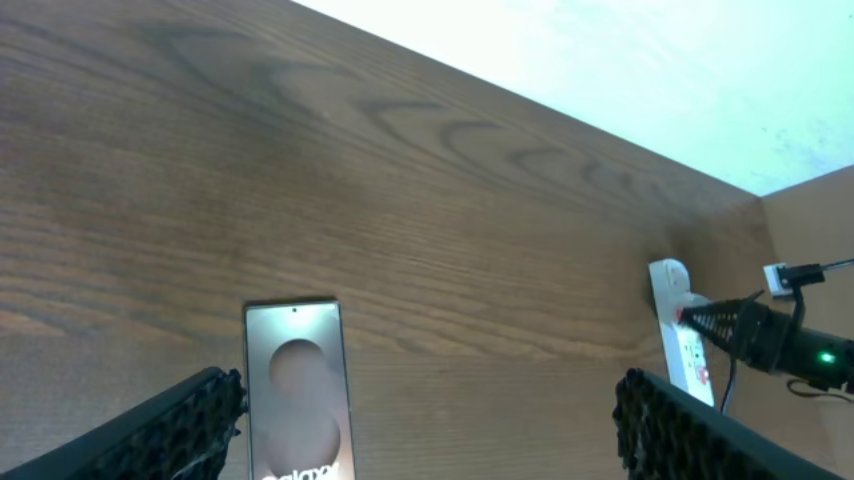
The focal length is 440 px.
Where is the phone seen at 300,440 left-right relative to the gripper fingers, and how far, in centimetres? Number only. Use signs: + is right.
-9.8
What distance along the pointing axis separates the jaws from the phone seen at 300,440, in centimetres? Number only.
15.6
